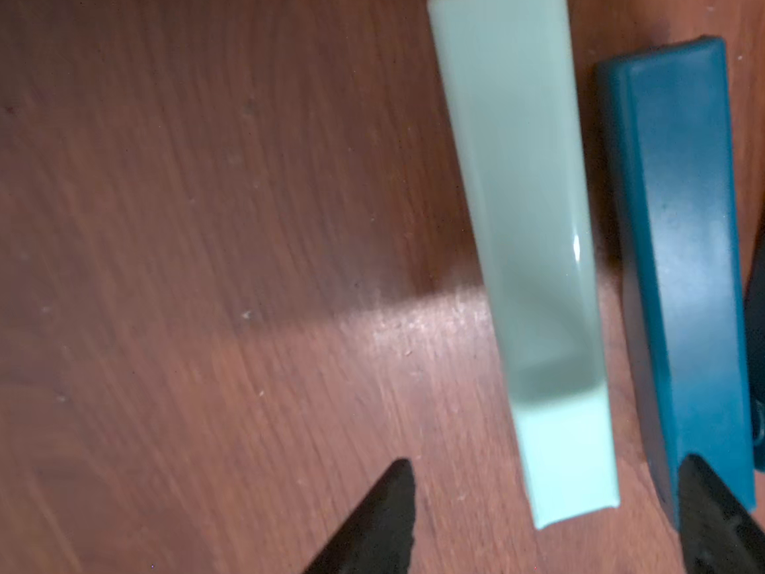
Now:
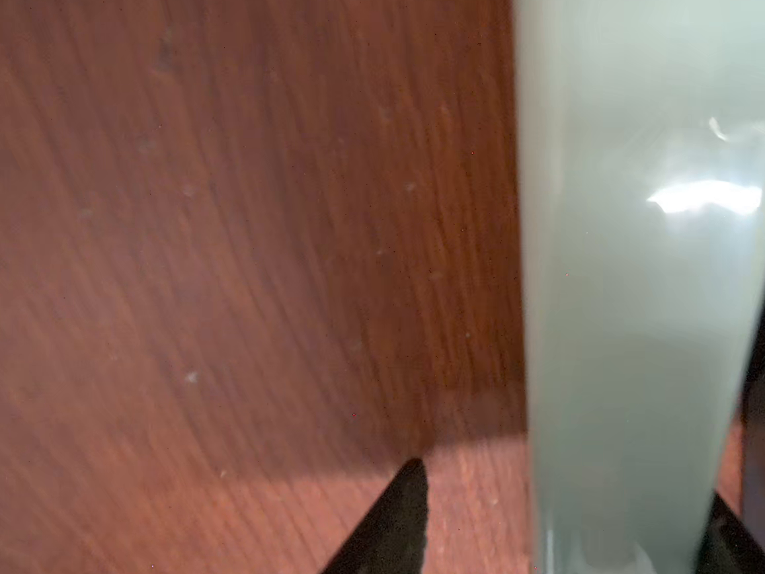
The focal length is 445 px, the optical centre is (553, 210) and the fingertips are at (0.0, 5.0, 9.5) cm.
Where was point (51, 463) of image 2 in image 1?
[141, 387]
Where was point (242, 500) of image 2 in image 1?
[274, 416]
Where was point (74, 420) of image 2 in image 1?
[163, 352]
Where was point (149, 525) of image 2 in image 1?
[204, 441]
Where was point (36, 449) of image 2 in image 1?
[133, 376]
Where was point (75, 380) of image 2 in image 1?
[168, 321]
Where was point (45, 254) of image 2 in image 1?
[162, 231]
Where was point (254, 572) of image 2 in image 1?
[278, 485]
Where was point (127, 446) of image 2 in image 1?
[196, 372]
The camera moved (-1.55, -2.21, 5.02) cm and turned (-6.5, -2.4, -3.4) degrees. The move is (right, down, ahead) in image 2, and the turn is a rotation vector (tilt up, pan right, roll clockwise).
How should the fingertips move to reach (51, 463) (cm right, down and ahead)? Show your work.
In image 1: (141, 387)
Lens distortion: small
With the camera's turn undone = (141, 387) rotated by (6.5, 2.4, 3.4) degrees = (180, 304)
Disparity in y = 304 - 463 = -159 px
Pixels from centre = 304 - 210 = 94 px
Depth = (focal length * move down - pixels from centre * move ahead) / disparity = (445 * (-2.21) - 94 * 5.02) / (-159) = (-983.45 - 471.88) / (-159) = -1455.33 / (-159) = 9.2 cm
Right of the camera: about -10.4 cm
Down from the camera: about 4.9 cm
From the fingertips = (right, down, depth) - fingertips = (-10.4, 4.9, 9.2) - (0.0, 5.0, 9.5) = (-10.4, -0.1, -0.3) cm
Would the fingertips close on that exact spot? no
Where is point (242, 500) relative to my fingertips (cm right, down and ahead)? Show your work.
In image 1: (274, 416)
Lens distortion: small
With the camera's turn undone = (274, 416) rotated by (6.5, 2.4, 3.4) degrees = (301, 338)
Disparity in y = 338 - 500 = -162 px
Pixels from centre = 338 - 210 = 128 px
Depth = (focal length * move down - pixels from centre * move ahead) / disparity = (445 * (-2.21) - 128 * 5.02) / (-162) = (-983.45 - 642.56) / (-162) = -1626.01 / (-162) = 10.0 cm
Right of the camera: about -7.0 cm
Down from the camera: about 6.1 cm
From the fingertips = (right, down, depth) - fingertips = (-7.0, 6.1, 10.0) - (0.0, 5.0, 9.5) = (-7.0, 1.1, 0.5) cm
Would the fingertips close on that exact spot? no
